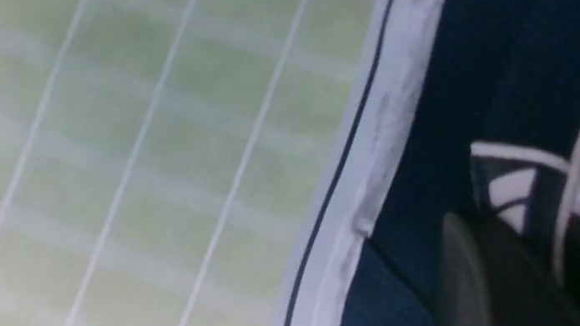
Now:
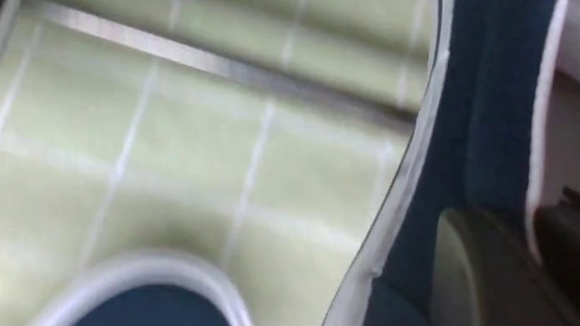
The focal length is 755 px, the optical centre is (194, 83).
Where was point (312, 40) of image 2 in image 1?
out of view
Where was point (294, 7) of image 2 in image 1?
out of view
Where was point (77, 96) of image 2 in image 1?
out of view
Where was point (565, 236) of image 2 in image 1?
on the gripper
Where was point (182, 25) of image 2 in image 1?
out of view
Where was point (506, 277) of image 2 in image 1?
on the gripper
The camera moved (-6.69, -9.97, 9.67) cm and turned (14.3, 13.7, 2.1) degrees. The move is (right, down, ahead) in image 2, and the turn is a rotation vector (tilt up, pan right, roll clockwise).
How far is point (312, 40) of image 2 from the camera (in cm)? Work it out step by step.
Same point in image 1: out of view, so can't triangulate
Depth by eye ~ 30.3 cm
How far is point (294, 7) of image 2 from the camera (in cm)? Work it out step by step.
Same point in image 1: out of view, so can't triangulate
Depth by eye ~ 30.7 cm
